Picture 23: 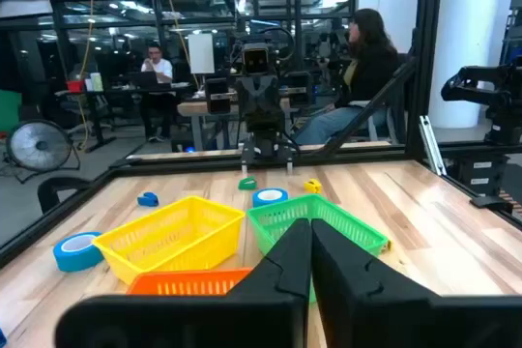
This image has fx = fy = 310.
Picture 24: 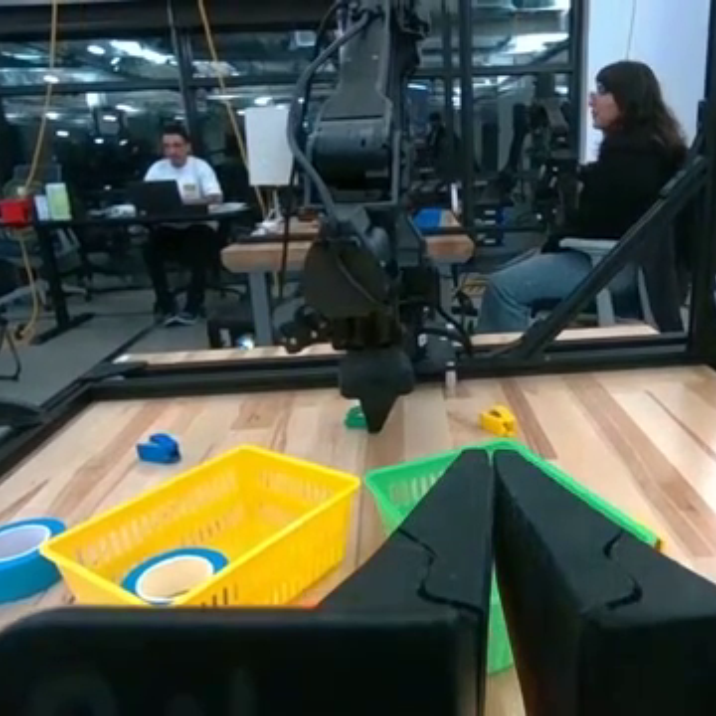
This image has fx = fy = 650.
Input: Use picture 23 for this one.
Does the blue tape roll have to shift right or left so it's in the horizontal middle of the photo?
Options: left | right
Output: right
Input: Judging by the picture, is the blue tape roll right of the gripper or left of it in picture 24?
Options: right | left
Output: left
